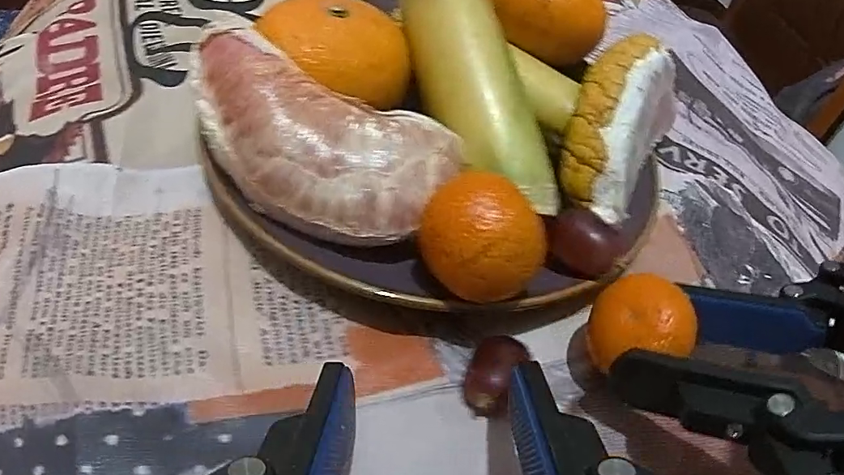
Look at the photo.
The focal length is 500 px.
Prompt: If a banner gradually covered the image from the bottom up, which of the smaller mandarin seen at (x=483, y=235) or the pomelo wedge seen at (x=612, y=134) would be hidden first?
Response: The smaller mandarin

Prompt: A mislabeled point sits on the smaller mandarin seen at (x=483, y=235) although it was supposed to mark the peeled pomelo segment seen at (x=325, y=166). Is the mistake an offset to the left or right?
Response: Right

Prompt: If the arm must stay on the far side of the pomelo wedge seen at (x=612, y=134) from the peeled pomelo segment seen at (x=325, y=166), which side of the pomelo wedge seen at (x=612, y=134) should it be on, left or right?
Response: Right

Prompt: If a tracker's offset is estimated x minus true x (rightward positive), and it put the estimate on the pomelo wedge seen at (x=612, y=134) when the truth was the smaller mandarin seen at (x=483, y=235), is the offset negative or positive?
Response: Positive

